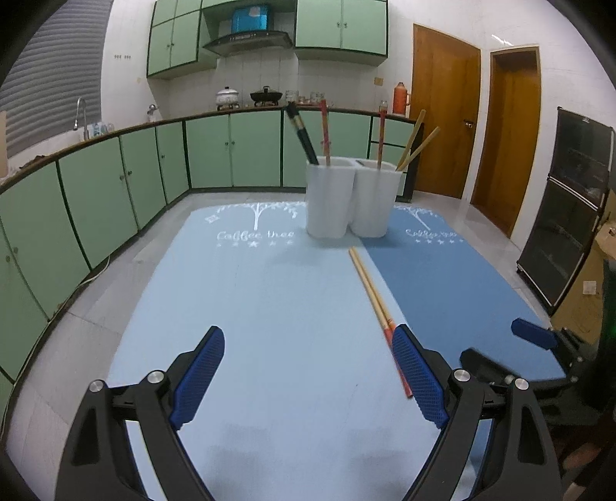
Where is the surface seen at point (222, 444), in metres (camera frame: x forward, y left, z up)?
(0.132, 0.066, -0.140)

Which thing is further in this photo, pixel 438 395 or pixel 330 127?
pixel 330 127

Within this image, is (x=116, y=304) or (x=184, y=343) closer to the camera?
(x=184, y=343)

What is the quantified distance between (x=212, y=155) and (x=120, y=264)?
128.8 cm

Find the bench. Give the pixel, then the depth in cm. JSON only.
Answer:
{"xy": [270, 308], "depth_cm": 25.8}

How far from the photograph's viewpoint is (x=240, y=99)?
6.527 feet

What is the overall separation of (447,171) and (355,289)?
2.789 meters

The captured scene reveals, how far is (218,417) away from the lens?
152 mm

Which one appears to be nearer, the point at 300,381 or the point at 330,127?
the point at 300,381

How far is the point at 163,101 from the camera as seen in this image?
1841mm

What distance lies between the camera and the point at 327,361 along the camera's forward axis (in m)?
0.206

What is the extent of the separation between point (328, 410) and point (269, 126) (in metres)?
2.031

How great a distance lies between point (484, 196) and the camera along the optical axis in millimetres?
2207

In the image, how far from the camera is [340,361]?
0.206 metres

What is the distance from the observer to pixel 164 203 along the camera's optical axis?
65.55 inches

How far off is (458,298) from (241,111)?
6.743 ft

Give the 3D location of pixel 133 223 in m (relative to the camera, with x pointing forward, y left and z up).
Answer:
(1.279, 1.199, 0.267)

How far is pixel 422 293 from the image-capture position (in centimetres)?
28.6
